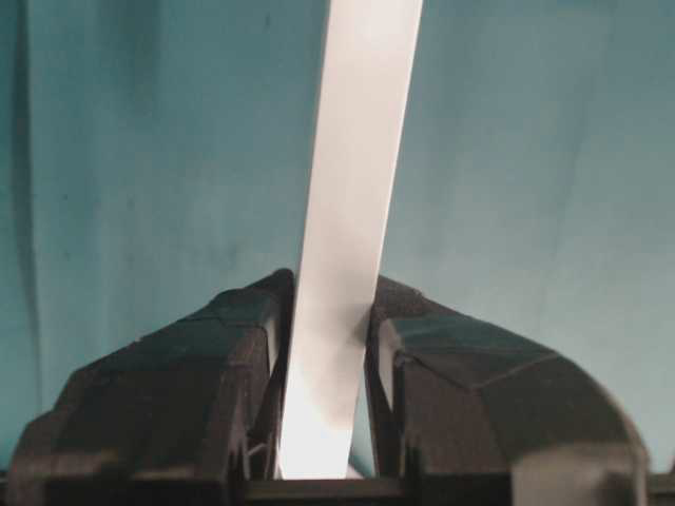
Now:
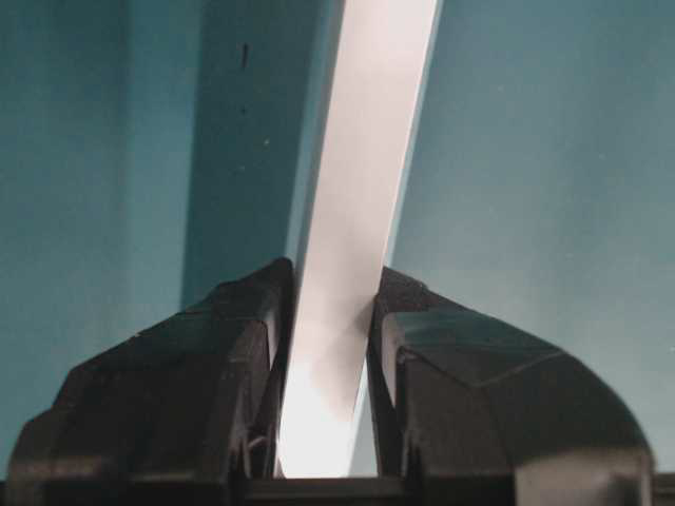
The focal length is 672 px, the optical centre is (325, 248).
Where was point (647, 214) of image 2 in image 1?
[470, 136]
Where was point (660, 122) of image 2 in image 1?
[468, 89]
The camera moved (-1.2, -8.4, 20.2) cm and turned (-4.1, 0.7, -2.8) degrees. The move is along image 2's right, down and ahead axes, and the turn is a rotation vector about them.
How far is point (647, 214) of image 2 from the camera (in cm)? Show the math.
Same point in image 1: (470, 136)
Lens distortion: small
Corrected for the turn = (470, 136) rotated by (4.1, -0.7, 2.8) degrees = (470, 93)
Parallax in x = 470 − 647 = -177 px
Pixels from centre = 470 − 325 = 145 px
Depth = (focal length × move right − pixels from centre × move ahead) / parallax = (672 × (-1.2) − 145 × 20.2) / (-177) = (-806.4 − 2929) / (-177) = -3735.4 / (-177) = 21.1 cm
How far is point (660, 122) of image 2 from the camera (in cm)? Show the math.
Same point in image 1: (468, 89)
Lens distortion: small
Corrected for the turn = (468, 89) rotated by (4.1, -0.7, 2.8) degrees = (471, 45)
Parallax in x = 471 − 660 = -189 px
Pixels from centre = 471 − 325 = 146 px
Depth = (focal length × move right − pixels from centre × move ahead) / parallax = (672 × (-1.2) − 146 × 20.2) / (-189) = (-806.4 − 2949.2) / (-189) = -3755.6 / (-189) = 19.9 cm
